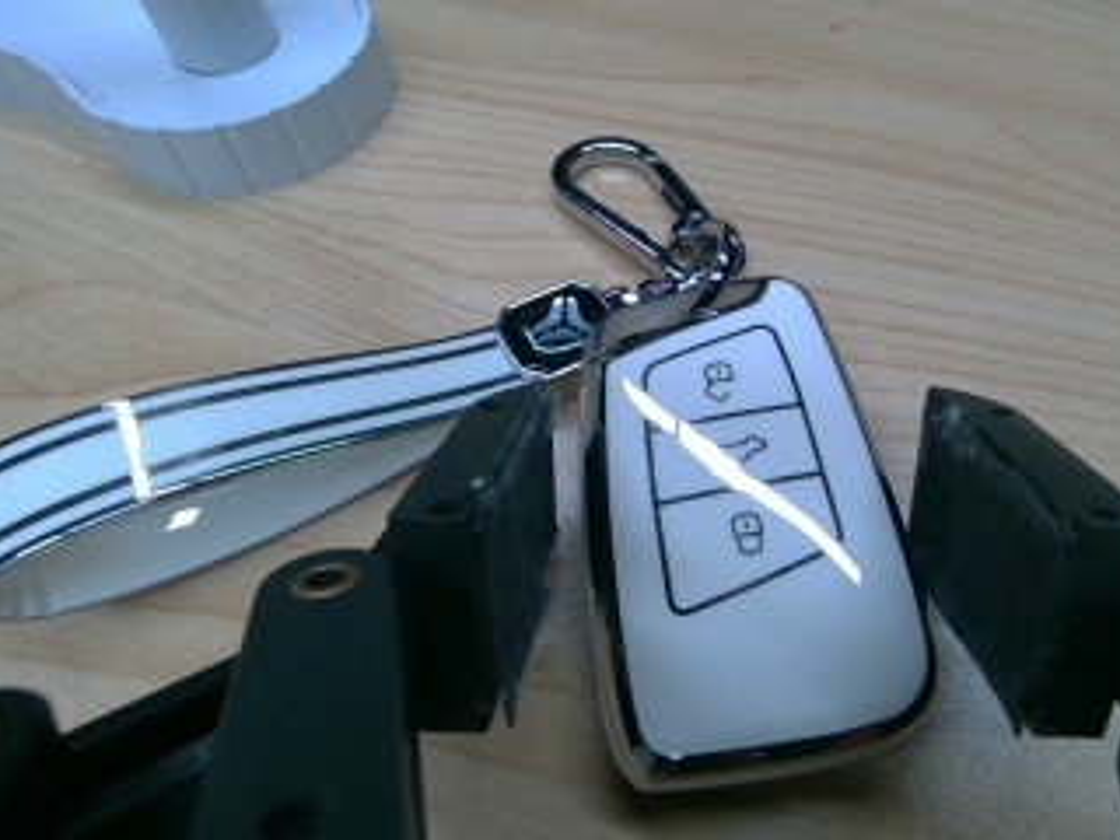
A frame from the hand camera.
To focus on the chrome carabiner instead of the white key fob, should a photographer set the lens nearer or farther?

farther

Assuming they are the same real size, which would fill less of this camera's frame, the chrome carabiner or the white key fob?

the chrome carabiner

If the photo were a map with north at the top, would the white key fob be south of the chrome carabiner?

yes

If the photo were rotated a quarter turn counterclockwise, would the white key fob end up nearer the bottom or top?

top

